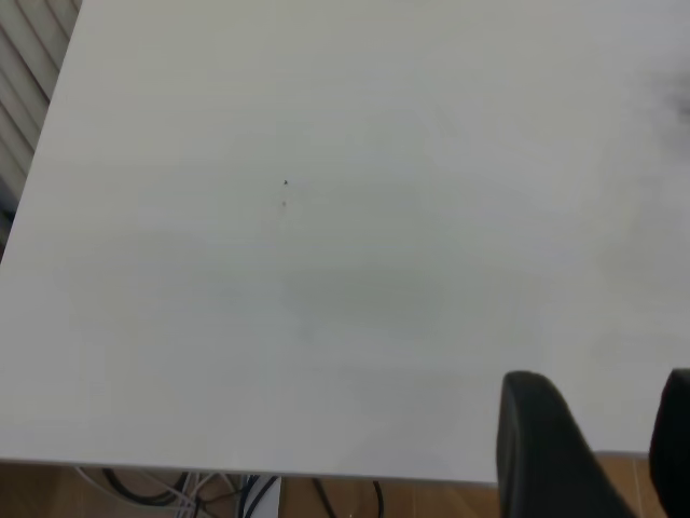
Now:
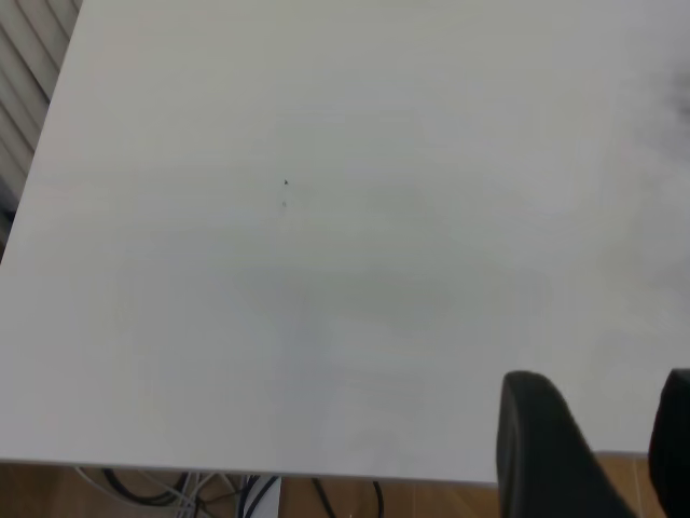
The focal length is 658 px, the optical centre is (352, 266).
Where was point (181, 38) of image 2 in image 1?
[181, 38]
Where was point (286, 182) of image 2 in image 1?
[285, 183]
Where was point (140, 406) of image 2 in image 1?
[139, 406]
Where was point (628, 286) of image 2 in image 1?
[626, 286]
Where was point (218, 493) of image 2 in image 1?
[218, 493]
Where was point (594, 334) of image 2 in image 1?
[593, 334]
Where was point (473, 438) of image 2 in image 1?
[472, 438]
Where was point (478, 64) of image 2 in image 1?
[477, 64]
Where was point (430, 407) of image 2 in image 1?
[429, 407]
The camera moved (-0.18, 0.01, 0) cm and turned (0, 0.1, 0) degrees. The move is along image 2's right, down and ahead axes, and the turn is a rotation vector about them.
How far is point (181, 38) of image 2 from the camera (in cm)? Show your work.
Match in image 1: (181, 38)
Lens distortion: small
Without the rotation = (181, 38) rotated by (0, -0.1, 0) degrees = (180, 38)
Parallax in x = 180 - 181 = -1 px, too small to triangulate
Depth ≈ 62.8 cm
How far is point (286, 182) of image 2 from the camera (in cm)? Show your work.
Match in image 1: (285, 183)
Lens distortion: small
Without the rotation = (285, 183) rotated by (0, -0.1, 0) degrees = (284, 183)
Parallax in x = 284 - 286 = -2 px, too small to triangulate
Depth ≈ 55.3 cm
